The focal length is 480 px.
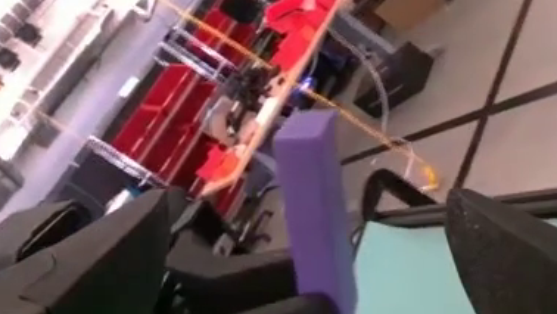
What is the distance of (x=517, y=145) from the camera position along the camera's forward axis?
76.10 inches

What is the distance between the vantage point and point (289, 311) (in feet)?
0.548

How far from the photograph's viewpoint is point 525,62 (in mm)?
2189

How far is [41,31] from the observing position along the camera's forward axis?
3937 millimetres

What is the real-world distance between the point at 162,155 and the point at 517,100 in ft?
8.899

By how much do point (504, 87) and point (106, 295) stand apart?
7.956 ft

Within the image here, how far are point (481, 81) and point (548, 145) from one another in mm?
734

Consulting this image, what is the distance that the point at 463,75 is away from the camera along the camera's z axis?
2.620 metres

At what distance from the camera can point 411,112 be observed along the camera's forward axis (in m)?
2.926

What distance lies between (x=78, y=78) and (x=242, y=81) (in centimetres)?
221.3

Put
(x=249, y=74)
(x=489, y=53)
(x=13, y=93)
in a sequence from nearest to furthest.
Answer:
(x=489, y=53), (x=249, y=74), (x=13, y=93)

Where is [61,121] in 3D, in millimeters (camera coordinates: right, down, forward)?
(-1939, -316, 4163)

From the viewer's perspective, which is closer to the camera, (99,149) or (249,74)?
(249,74)

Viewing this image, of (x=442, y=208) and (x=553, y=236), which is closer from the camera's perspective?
(x=553, y=236)

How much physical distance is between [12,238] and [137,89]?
4.183 metres

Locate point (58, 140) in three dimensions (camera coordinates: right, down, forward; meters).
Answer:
(-1.949, -0.145, 4.136)

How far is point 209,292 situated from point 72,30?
4.450 meters

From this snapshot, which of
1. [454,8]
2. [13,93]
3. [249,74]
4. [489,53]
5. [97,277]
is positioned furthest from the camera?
[13,93]

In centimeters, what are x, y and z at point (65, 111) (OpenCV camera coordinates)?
(-191.1, -41.0, 418.4)

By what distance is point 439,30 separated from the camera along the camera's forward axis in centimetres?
324.6

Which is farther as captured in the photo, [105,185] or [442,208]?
[105,185]

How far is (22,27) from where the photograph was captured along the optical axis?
12.608ft

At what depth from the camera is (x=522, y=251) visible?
0.269 ft
